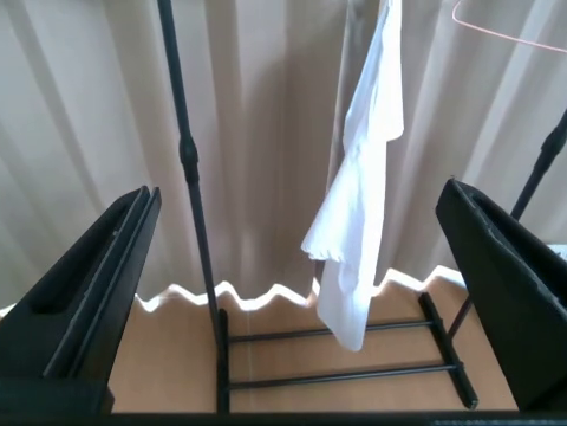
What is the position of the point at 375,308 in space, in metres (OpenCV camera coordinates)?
(0.348, 0.362, 1.470)

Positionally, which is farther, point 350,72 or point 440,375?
point 440,375

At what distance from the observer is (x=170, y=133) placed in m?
0.972

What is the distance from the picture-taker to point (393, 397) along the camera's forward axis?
4.009 feet

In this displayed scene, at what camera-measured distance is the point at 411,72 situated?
3.007 ft

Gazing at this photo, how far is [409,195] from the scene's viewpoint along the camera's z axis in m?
1.267

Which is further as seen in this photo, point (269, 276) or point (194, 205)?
point (269, 276)

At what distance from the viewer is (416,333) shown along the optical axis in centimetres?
139.2

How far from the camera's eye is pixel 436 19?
0.833 meters

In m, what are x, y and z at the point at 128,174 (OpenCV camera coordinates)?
(-0.429, -0.107, 1.043)

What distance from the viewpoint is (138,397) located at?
1209 mm

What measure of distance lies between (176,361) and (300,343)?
0.433 m

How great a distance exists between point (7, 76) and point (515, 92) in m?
1.227

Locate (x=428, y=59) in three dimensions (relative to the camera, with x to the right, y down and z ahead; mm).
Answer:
(332, -352, 888)

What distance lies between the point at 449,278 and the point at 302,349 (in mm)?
685

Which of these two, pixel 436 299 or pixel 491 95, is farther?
pixel 436 299

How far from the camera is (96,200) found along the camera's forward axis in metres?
1.084

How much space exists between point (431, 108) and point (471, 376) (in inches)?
34.74

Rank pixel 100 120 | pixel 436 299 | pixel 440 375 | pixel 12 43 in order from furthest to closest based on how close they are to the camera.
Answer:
pixel 436 299 > pixel 440 375 > pixel 100 120 > pixel 12 43

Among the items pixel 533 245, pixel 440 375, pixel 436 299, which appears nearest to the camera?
pixel 533 245

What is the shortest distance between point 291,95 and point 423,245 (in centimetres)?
77.5

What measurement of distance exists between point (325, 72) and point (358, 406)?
3.228 feet

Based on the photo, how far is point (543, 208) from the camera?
1327 millimetres
